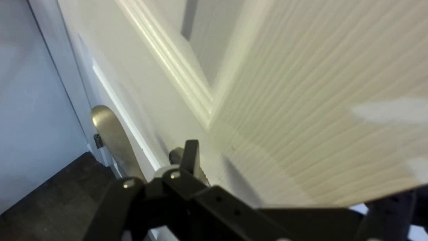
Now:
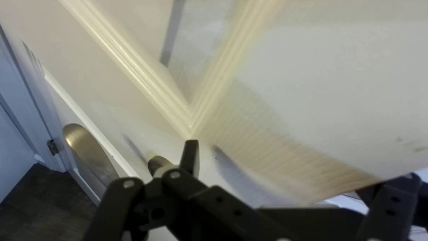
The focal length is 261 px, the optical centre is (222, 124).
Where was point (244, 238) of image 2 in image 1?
on the gripper
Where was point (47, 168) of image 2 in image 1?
[94, 159]
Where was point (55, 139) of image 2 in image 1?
[100, 134]
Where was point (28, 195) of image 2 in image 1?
[72, 178]
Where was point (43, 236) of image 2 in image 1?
[71, 221]
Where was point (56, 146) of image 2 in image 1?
[101, 140]
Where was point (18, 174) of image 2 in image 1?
[69, 157]
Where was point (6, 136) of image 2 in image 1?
[64, 121]
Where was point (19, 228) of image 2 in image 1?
[54, 206]
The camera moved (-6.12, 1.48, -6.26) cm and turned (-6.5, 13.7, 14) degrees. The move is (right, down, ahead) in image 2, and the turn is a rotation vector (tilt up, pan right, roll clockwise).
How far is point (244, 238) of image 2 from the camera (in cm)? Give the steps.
In image 1: it moves with the camera, so can't triangulate
Estimated depth ≈ 7.3 cm
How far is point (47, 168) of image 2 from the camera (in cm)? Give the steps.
In image 1: (94, 159)
Lens distortion: small
Corrected for the turn = (94, 159) rotated by (6.5, -13.7, -14) degrees = (20, 175)
Parallax in x = 20 - 47 = -27 px
Pixels from centre = 20 - 222 = -202 px
Depth = (focal length · move right - pixels from centre · move ahead) / parallax = (261 · (-6.12) - (-202) · (-6.26)) / (-27) = (-1597.32 - 1264.52) / (-27) = -2861.84 / (-27) = 106.0 cm
